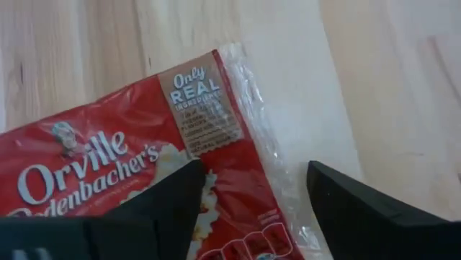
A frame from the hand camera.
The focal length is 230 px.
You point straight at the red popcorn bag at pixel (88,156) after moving 7.4 cm to the left and 1.0 cm up.
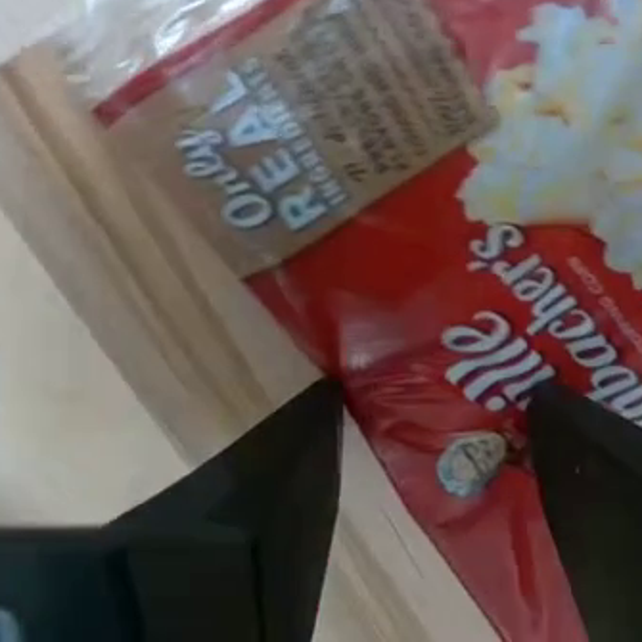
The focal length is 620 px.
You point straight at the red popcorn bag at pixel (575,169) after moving 1.7 cm to the right and 4.2 cm up.
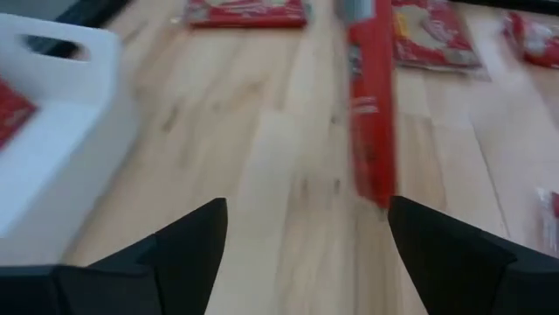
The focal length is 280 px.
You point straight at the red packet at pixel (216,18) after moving 9.9 cm to the left and 10.4 cm up.
